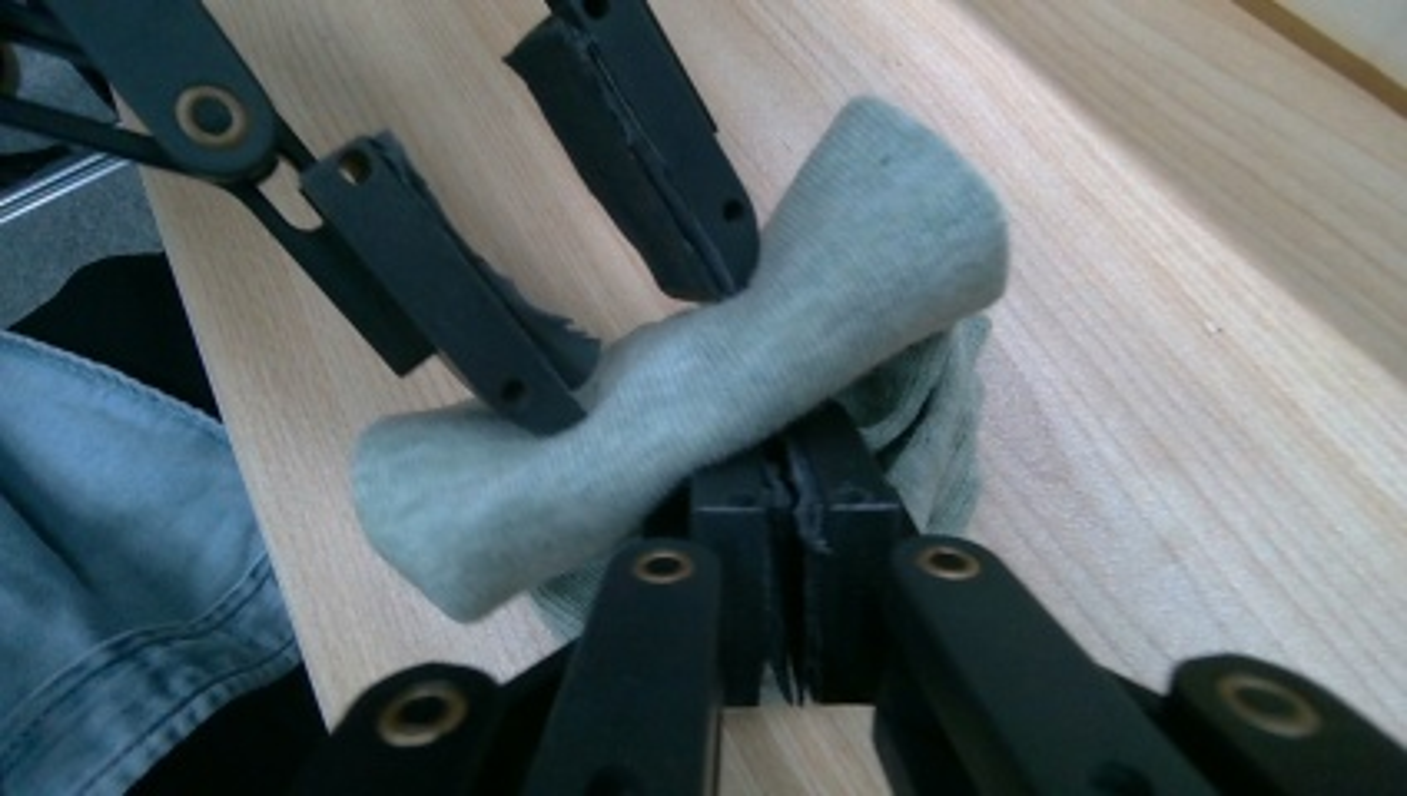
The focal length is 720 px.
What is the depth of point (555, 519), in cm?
7.3
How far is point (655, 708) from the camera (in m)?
0.047
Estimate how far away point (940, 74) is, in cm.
15.2
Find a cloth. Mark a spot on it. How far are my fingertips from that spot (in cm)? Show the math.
Where the fingertips would meet: at (759, 439), depth: about 11.2 cm
Cloth: at (489, 505), depth: about 7.2 cm
Ahead = object depth - fingertip depth = 7.2 - 11.2 = -4.0 cm
Right of the fingertips: about -3.0 cm
Down from the fingertips: about 0.4 cm
Straight-line distance = sqrt(ahead^2 + right^2 + down^2) = sqrt((-4.0)^2 + (-3.0)^2 + 0.4^2) = 5.0 cm
